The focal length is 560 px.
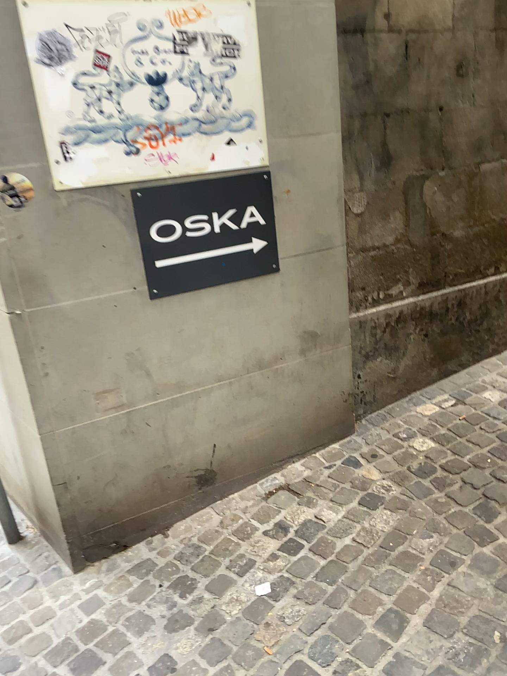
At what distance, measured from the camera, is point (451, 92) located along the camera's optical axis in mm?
2621

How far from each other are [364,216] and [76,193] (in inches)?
51.2

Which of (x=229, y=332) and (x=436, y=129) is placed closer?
(x=229, y=332)

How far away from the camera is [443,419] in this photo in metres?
2.68

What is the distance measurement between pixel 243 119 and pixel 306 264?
0.64 metres

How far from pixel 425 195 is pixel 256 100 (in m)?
1.04

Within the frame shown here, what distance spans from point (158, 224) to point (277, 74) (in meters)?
0.73

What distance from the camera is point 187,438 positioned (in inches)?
91.5

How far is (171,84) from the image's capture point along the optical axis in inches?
76.3

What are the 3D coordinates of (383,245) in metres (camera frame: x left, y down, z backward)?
(-0.62, -0.40, -2.66)

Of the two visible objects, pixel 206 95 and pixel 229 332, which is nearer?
pixel 206 95

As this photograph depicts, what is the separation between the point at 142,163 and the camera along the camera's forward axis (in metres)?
1.96

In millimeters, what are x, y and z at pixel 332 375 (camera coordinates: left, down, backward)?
(-372, 205, -2598)

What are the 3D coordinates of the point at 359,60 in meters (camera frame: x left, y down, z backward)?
(-0.45, -1.14, -2.37)

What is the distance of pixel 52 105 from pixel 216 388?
3.94 ft

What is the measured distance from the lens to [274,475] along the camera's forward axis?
253cm

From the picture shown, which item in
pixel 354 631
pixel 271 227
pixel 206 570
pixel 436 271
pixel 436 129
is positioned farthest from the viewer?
pixel 436 271

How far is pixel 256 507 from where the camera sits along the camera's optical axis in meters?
2.35

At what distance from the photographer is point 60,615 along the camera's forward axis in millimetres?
1989

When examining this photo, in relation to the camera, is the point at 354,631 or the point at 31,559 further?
the point at 31,559

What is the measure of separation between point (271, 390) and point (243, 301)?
44 centimetres

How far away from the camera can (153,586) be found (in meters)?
2.04

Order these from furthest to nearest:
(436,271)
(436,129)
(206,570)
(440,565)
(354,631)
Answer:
(436,271)
(436,129)
(206,570)
(440,565)
(354,631)
